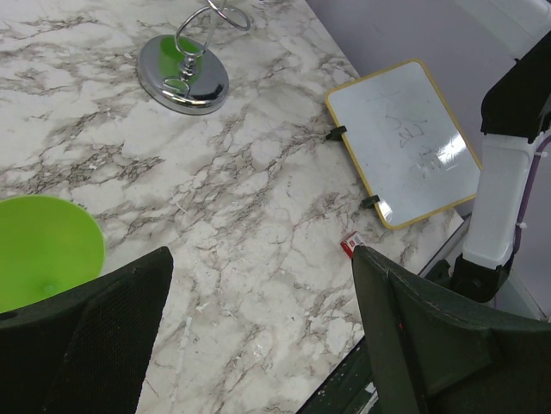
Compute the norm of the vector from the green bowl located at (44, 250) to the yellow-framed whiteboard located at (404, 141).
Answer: 23.0 in
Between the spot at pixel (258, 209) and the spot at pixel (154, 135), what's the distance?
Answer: 7.2 in
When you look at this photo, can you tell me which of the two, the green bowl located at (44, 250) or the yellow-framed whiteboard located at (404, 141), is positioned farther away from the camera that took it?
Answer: the yellow-framed whiteboard
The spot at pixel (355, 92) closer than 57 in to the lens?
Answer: yes
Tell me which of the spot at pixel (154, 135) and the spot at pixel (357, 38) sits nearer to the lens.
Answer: the spot at pixel (154, 135)
